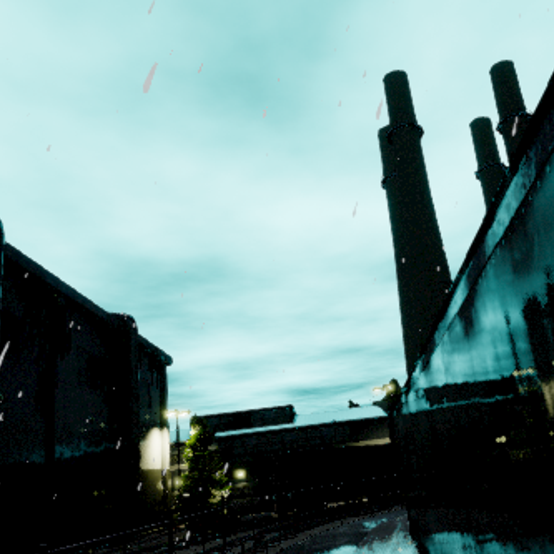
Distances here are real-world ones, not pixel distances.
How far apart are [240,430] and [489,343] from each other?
2181 inches

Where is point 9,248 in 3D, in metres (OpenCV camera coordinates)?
(-13.25, -1.20, 29.23)

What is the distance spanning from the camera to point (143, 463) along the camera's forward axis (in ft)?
148

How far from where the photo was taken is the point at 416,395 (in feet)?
23.9

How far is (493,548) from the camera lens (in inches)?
144

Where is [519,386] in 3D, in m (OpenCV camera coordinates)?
(1.33, 0.60, 2.72)

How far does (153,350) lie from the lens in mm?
48941

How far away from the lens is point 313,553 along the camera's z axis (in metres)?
18.1

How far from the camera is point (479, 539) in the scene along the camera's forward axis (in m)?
4.10

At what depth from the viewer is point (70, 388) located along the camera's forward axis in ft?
115

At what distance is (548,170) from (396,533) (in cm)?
1999

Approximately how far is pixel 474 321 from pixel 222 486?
1862 inches

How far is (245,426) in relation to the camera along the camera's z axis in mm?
56080

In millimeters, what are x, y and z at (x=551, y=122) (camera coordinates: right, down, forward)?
(1074, -600, 2020)

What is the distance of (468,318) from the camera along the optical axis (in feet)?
12.3
